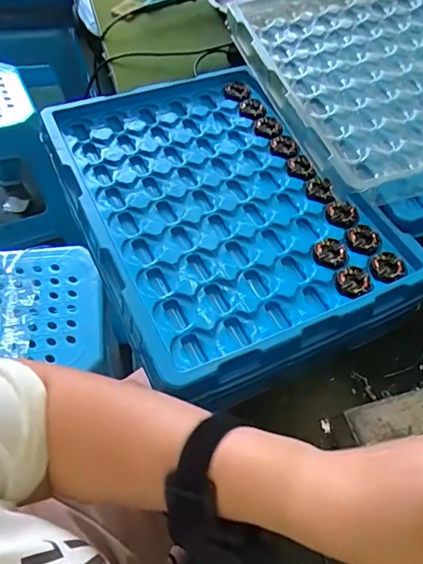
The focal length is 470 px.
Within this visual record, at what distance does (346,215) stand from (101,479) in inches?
12.83

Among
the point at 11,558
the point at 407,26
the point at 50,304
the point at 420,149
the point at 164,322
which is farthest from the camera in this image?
the point at 50,304

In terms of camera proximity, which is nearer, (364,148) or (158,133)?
(364,148)

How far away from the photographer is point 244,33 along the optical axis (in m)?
0.589

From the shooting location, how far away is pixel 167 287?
41.8cm

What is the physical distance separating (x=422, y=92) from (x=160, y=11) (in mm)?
491

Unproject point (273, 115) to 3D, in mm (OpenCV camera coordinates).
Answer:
(74, -198, 560)

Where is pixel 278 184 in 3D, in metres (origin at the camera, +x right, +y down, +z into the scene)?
(0.072, -0.104, 0.500)

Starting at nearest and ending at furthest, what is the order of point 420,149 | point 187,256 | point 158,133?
point 187,256 < point 420,149 < point 158,133

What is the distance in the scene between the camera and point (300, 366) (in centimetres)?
40.1

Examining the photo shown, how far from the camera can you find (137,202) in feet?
1.572

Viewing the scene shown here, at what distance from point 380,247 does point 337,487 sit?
27.3 cm

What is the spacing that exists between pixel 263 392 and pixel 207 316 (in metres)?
0.088

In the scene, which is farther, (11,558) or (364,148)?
(364,148)

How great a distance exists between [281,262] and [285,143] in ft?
0.543

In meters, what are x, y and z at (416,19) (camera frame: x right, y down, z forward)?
(0.269, -0.345, 0.607)

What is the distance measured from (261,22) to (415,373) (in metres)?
0.485

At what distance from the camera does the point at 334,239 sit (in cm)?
44.6

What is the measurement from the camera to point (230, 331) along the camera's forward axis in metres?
0.396

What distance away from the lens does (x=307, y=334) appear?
380 millimetres

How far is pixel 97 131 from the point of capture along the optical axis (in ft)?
1.782

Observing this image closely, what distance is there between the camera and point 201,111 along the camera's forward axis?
570 millimetres

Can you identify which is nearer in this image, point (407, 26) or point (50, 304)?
point (407, 26)
